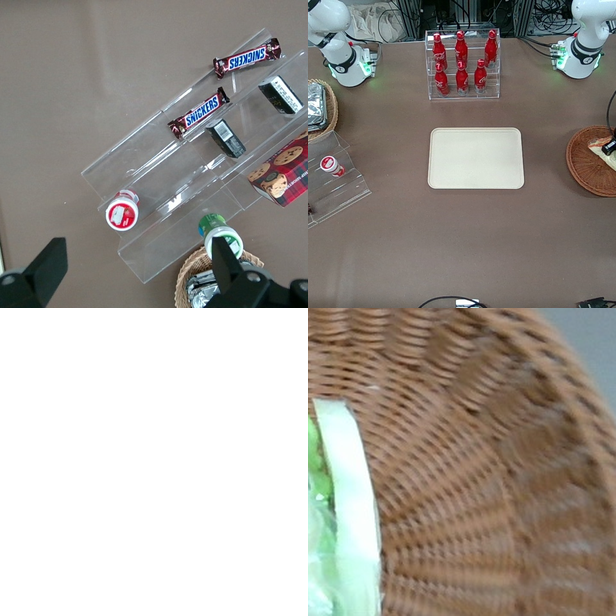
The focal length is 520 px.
Operator: What's the depth of the basket near x=486, y=463 in this frame?
A: 470 mm
B: 263 mm
C: 1498 mm
D: 839 mm
Robot: B
Operator: What's the depth of the surface at x=406, y=332 in this frame?
A: 383 mm
B: 1003 mm
C: 237 mm
D: 620 mm
Robot: C
Operator: What's the depth of the surface at x=560, y=406 in this frame?
A: 497 mm
B: 1082 mm
C: 229 mm
Robot: C
Operator: What's the depth of the surface at x=462, y=587 in this frame?
A: 263 mm
B: 386 mm
Robot: A
Operator: What's the depth of the surface at x=460, y=576 in this frame?
A: 141 mm
B: 76 mm
C: 262 mm
D: 41 mm
Robot: C
Operator: What's the depth of the surface at x=442, y=515 in this frame?
A: 257 mm
B: 143 mm
Robot: A
Operator: Identify the one closer to the camera: the surface at x=547, y=584 or the surface at x=329, y=452.
A: the surface at x=547, y=584
B: the surface at x=329, y=452
Robot: B
